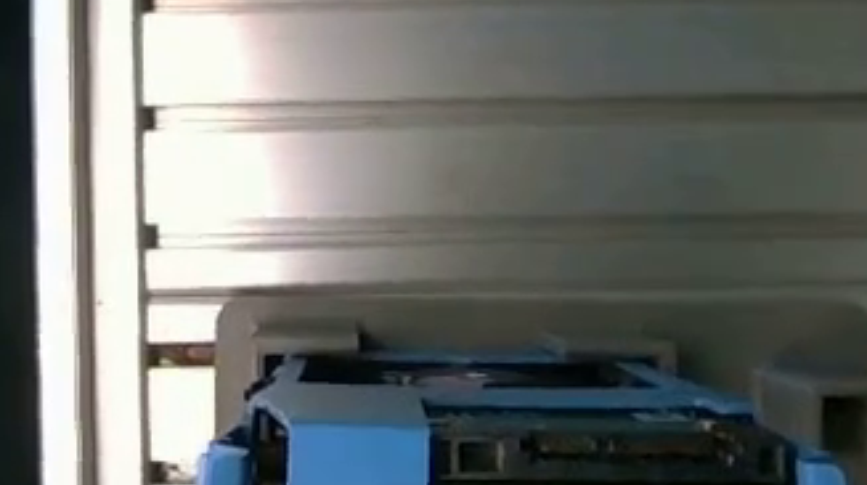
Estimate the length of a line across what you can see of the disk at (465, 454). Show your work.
True size ≈ 11.4 cm
Endpoints: (206, 448), (839, 464)
Size in pixels = sqrt((839 - 206)^2 + (464 - 448)^2) = 633 px
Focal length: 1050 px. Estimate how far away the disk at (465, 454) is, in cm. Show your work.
Distance = focal length * true size / size in pixels = 1050 * 11.4 / 633 = 18.9 cm
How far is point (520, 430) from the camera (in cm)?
20.0
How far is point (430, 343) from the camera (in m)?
0.347
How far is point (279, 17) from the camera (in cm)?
35.1
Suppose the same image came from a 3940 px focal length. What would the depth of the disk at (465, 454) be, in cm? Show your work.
Distance = focal length * true size / size in pixels = 3940 * 11.4 / 633 = 71.0 cm
